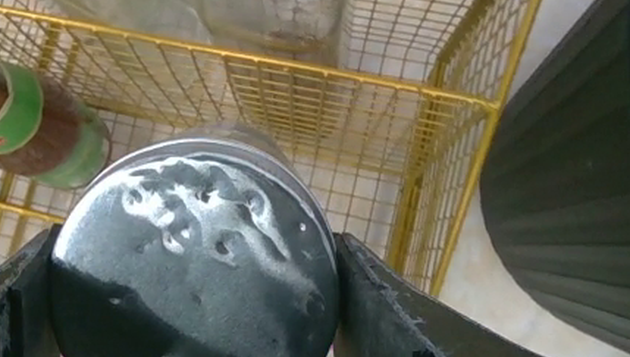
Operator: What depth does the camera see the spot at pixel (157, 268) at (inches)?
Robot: It's about 4.6 inches away.
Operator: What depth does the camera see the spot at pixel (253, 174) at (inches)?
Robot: It's about 4.6 inches away.
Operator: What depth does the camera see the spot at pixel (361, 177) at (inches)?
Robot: It's about 16.9 inches away.
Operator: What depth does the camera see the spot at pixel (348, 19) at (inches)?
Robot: It's about 9.6 inches away.
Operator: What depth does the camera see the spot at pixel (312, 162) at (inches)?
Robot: It's about 16.9 inches away.
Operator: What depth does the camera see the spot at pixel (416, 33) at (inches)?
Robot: It's about 17.3 inches away.
